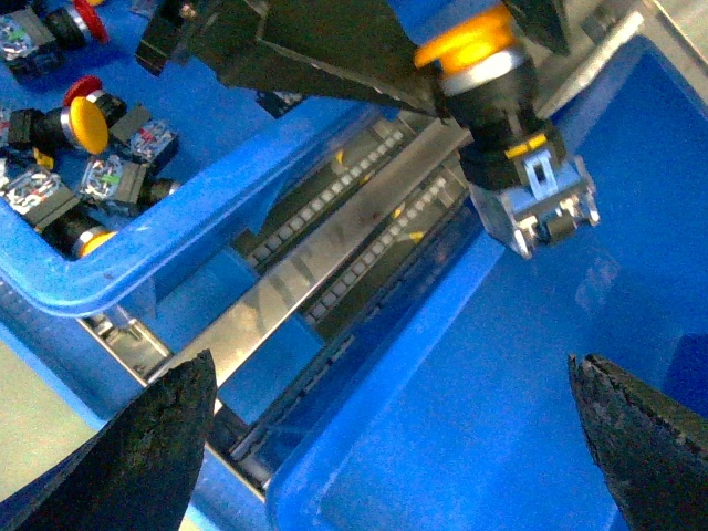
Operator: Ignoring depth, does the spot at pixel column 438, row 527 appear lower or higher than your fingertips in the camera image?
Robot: Lower
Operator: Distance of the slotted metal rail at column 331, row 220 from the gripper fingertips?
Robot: About 29.0 centimeters
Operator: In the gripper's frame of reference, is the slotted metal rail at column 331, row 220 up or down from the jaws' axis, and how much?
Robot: 8.4 centimeters down
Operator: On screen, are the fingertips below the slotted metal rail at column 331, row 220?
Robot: Yes
